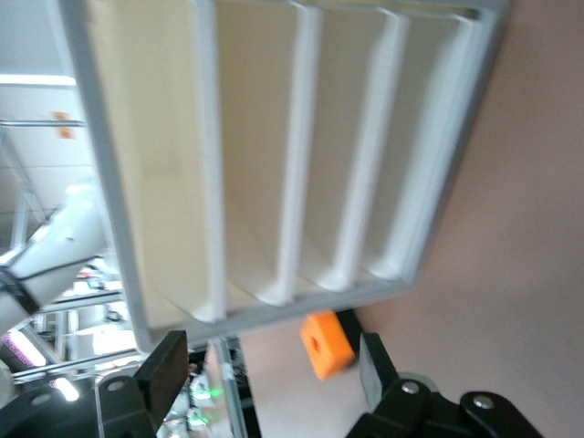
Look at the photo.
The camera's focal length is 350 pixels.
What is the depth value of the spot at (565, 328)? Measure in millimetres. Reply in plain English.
Measured from the camera, the spot at (565, 328) is 251 millimetres away.
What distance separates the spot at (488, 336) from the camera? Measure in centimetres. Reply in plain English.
The z-distance from the camera to the spot at (488, 336) is 31.0 centimetres.
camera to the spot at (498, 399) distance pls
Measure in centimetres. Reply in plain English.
The camera sees the spot at (498, 399) at a depth of 10.1 centimetres.
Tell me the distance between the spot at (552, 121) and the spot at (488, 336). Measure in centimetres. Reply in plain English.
The actual distance between the spot at (552, 121) and the spot at (488, 336) is close to 18.3 centimetres.
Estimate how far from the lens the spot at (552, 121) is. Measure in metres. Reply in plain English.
The depth of the spot at (552, 121) is 0.243 metres.
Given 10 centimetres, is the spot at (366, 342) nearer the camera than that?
no
